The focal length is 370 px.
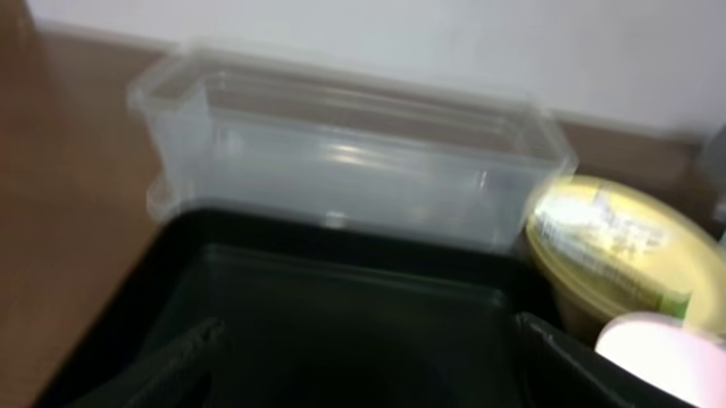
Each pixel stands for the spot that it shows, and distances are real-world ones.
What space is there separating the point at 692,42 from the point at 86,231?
29.42 inches

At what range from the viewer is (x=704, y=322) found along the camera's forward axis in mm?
285

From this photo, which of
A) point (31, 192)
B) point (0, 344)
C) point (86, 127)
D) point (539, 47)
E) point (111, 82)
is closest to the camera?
point (0, 344)

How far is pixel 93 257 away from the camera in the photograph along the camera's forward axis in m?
0.268

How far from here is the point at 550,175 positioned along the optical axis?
0.251 metres

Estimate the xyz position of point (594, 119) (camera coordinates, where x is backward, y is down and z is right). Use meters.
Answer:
(-0.584, -0.135, 0.371)

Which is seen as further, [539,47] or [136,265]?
[539,47]

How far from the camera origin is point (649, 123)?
0.579 meters

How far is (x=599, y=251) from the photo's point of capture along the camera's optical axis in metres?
0.340

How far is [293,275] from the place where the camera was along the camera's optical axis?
276 mm

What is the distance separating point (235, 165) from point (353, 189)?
91mm

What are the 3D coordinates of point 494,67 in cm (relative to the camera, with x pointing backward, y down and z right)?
(-54.4, -20.2, 19.6)

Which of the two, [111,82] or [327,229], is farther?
[111,82]

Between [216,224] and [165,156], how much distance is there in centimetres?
6.3

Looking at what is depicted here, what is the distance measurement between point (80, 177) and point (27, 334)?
0.159 m

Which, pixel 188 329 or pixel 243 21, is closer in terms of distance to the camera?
pixel 188 329

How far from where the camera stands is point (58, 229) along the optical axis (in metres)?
0.283

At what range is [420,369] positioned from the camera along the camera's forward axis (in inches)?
9.22

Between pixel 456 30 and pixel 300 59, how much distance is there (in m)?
0.232

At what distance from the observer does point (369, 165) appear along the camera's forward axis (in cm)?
26.1

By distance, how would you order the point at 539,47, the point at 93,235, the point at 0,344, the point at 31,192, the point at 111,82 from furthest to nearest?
the point at 539,47, the point at 111,82, the point at 31,192, the point at 93,235, the point at 0,344

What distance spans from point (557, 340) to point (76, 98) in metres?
0.540

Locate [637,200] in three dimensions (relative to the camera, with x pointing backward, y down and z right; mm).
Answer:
(-384, -4, 291)
